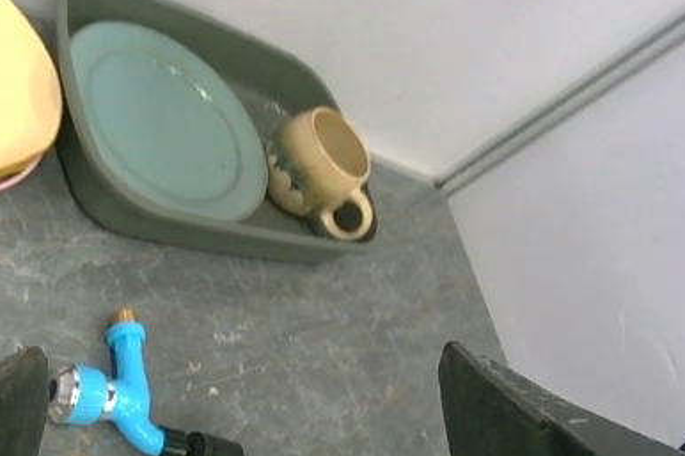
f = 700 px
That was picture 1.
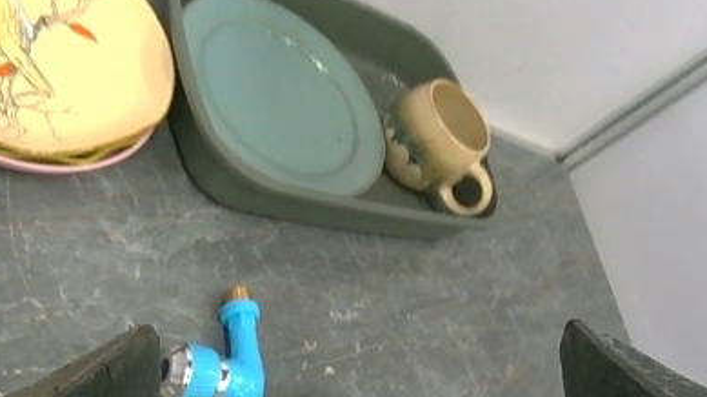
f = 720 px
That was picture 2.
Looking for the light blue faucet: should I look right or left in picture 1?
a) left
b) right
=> a
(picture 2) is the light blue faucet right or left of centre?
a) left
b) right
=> a
